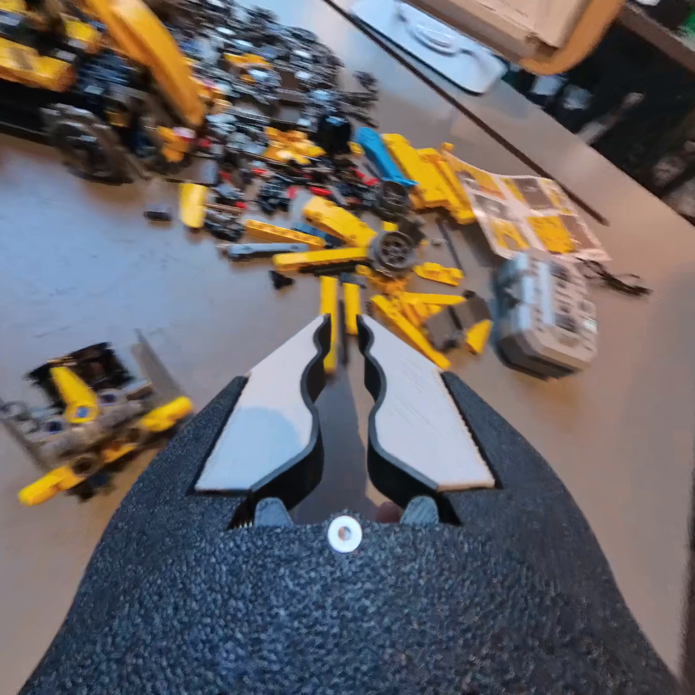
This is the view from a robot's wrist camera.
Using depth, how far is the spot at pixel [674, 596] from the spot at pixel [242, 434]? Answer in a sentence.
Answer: It comes to 0.289 metres.
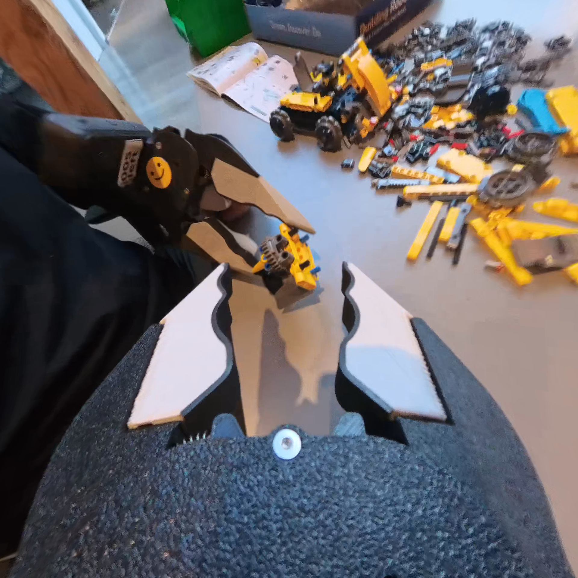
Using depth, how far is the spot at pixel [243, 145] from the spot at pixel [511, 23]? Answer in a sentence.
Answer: It comes to 0.411 metres.
